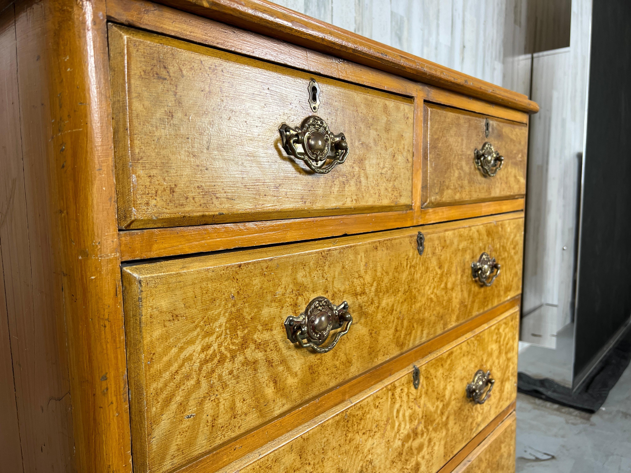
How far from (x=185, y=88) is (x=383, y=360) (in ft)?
1.80

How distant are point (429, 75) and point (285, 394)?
1.91 feet

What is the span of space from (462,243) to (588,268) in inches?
64.4

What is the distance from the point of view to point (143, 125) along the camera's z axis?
44 cm

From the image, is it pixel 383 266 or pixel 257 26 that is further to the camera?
pixel 383 266

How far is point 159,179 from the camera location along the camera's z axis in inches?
17.9

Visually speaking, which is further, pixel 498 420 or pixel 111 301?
pixel 498 420

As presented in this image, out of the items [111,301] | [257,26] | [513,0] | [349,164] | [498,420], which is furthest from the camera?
[513,0]

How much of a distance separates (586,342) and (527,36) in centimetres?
159

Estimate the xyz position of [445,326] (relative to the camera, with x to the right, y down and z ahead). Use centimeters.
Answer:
(28, 19, 93)

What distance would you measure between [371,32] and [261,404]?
1.27 metres

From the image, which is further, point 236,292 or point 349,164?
point 349,164

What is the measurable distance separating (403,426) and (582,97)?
1.90m

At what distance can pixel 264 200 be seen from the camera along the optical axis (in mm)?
554

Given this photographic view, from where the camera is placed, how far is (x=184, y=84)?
1.52 feet

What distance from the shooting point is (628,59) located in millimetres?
2447

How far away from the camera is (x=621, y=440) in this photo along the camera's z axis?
5.78 feet

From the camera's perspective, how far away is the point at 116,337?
1.43 ft

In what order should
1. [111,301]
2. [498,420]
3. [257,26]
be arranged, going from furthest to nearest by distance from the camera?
[498,420], [257,26], [111,301]

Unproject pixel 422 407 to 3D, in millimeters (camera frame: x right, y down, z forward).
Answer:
(214, 340, 873)

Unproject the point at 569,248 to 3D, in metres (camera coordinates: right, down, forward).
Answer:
(1.26, 0.06, 2.18)

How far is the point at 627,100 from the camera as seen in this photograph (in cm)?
247

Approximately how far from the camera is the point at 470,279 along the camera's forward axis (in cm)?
99
